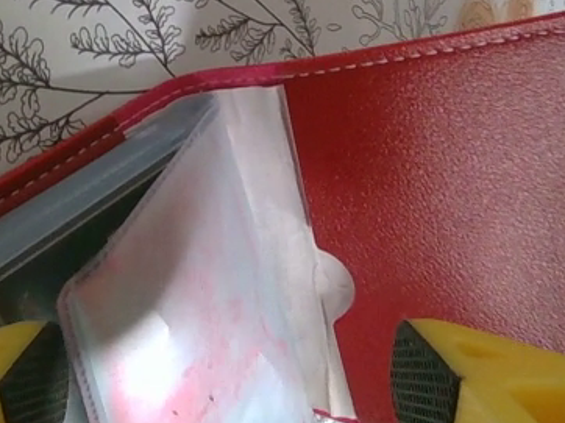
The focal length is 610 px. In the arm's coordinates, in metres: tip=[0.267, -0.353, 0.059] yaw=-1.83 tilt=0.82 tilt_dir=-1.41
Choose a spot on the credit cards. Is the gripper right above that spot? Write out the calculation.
Credit cards: at (25, 280)
Spot straight below the gripper: (158, 312)
Offset right in the image ≈ -0.020 m
Offset up in the image ≈ 0.010 m
Image right, in the arm's axes = (cos(yaw), sin(yaw)) = (cos(-1.83), sin(-1.83)) = (-0.256, -0.967)
Image up, in the arm's axes = (-sin(yaw), cos(yaw)) = (0.967, -0.256)
Move = offset right · image right + offset up · image up = -0.020 · (-0.256, -0.967) + 0.010 · (0.967, -0.256) = (0.015, 0.017) m
Target = tip + move = (0.267, -0.353) + (0.015, 0.017) = (0.282, -0.336) m
Distance to move = √(0.015² + 0.017²) = 0.023 m
Lined up (within 0.02 m)? 0.023 ≥ 0.02, so no
